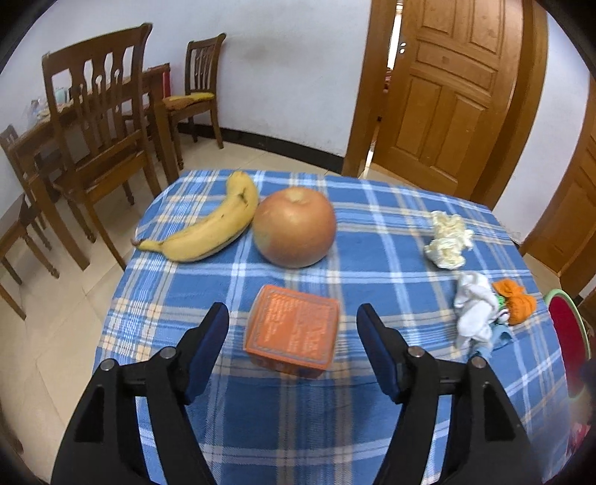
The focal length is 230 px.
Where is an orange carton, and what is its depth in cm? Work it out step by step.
Location: (292, 332)
Endpoints: (248, 318), (336, 337)
Apparent span = √((336 − 248)² + (337 − 318)²) = 90 px
Physical span ≈ 5.1 cm
Depth = focal length × physical span ÷ apparent span = 230 × 5.1 ÷ 90 = 13.0 cm
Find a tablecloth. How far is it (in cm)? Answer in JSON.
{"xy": [373, 239], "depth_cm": 24.0}
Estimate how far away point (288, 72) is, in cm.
110.1
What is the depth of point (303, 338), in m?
0.12
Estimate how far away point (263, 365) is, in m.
0.13
